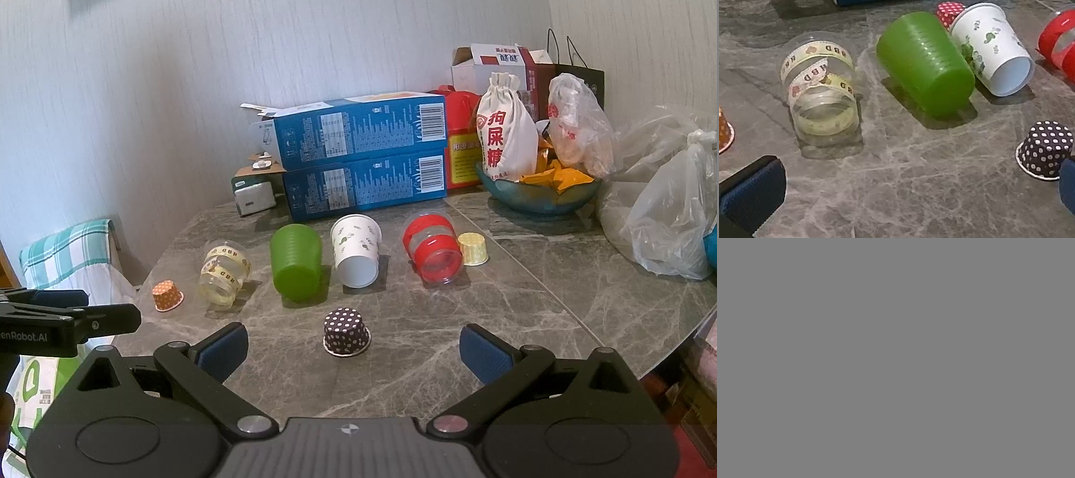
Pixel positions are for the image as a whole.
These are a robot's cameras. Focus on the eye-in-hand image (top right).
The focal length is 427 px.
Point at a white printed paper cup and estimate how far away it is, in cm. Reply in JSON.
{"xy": [993, 48], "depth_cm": 40.1}
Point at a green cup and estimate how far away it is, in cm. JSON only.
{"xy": [925, 71], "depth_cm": 36.3}
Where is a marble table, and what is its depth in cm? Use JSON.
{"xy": [922, 200], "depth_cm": 30.4}
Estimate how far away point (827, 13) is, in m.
0.546
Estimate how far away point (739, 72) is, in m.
0.420
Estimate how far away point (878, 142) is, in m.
0.353
